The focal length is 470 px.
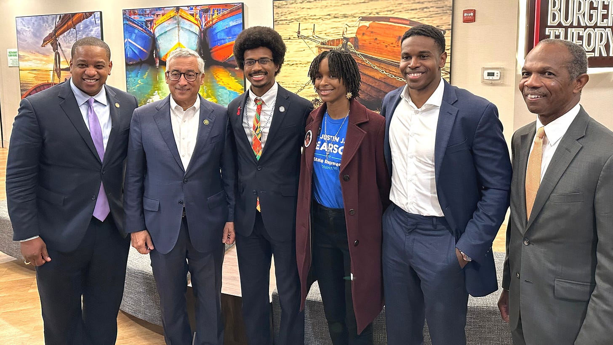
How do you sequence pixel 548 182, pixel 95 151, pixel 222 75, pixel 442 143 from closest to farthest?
pixel 548 182
pixel 442 143
pixel 95 151
pixel 222 75

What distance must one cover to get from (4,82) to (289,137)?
8.35 metres

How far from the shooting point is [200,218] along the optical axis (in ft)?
7.65

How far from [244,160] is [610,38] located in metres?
4.73

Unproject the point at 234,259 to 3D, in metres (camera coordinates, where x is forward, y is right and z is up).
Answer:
(3.58, -0.55, -0.66)

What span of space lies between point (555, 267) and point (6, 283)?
416 cm

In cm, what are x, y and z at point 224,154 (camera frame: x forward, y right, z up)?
(241, -42, 9)

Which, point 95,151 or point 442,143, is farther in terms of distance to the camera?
point 95,151

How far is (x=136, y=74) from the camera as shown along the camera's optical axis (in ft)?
22.9

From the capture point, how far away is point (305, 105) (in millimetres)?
2398

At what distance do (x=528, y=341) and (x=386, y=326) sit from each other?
73 centimetres

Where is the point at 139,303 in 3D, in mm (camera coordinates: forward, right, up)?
(3119, -1111, -872)

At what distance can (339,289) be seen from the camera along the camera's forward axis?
7.48ft

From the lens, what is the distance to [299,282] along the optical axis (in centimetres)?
241

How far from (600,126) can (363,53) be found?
14.7ft

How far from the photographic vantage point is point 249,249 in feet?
7.88

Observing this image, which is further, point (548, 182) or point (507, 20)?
point (507, 20)

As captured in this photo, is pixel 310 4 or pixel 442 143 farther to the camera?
pixel 310 4

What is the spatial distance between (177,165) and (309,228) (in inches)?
28.1

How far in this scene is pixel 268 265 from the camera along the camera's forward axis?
246cm

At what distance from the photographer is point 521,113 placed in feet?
18.0

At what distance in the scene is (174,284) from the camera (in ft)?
7.79

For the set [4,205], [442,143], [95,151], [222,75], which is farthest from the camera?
[222,75]
